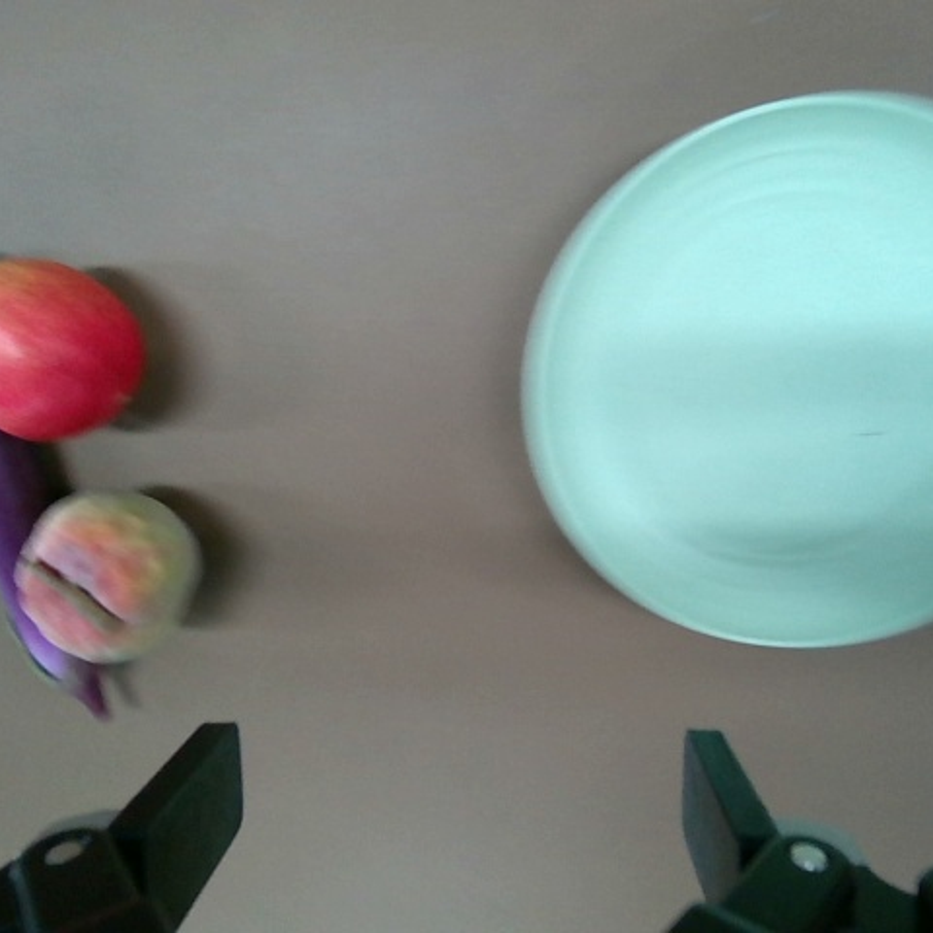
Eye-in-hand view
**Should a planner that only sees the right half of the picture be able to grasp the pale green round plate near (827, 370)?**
yes

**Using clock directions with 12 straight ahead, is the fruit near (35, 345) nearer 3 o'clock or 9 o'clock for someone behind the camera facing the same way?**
9 o'clock

